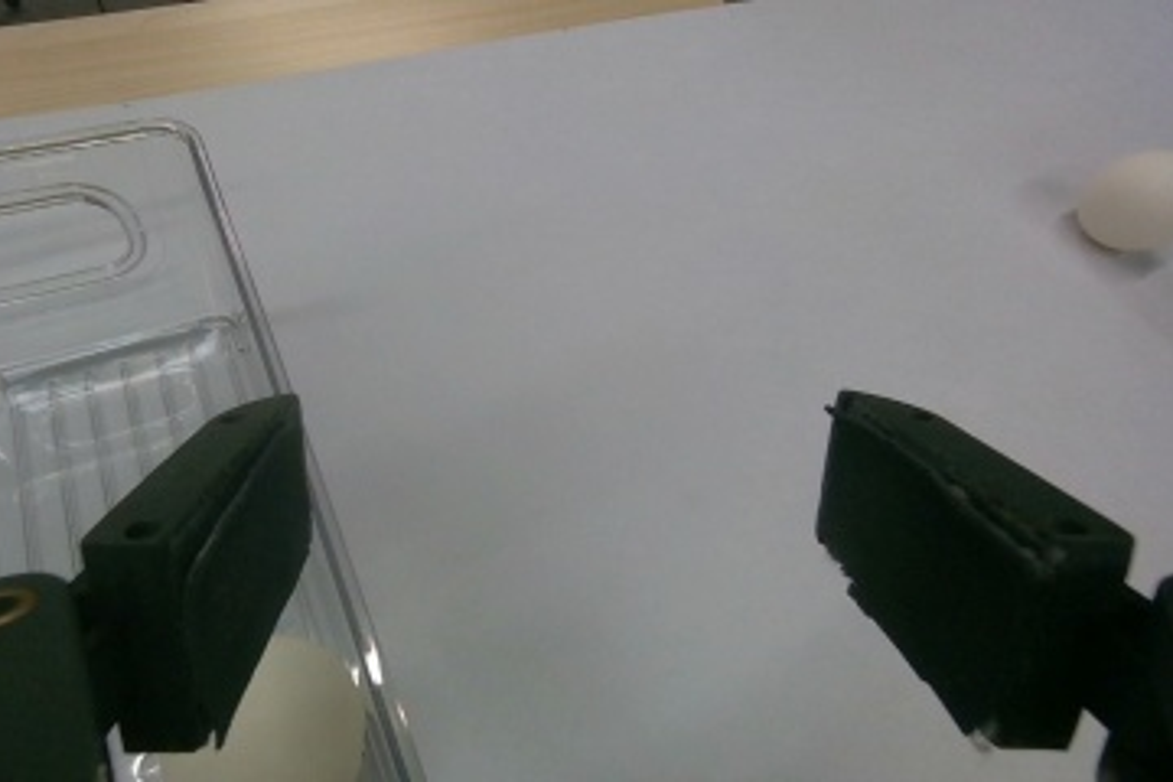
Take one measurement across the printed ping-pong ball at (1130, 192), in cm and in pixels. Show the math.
Real size ≈ 3.6 cm
Edges: (1130, 158), (1130, 249)
Apparent size = 249 − 158 = 91 px
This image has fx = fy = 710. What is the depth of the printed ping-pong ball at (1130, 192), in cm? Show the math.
Depth = focal length × real size ÷ apparent size = 710 × 3.6 ÷ 91 = 28.1 cm
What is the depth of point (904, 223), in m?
0.290
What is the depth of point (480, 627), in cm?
18.2
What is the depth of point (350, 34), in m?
0.351
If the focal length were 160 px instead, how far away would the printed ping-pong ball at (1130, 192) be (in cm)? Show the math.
Depth = focal length × real size ÷ apparent size = 160 × 3.6 ÷ 91 = 6.3 cm
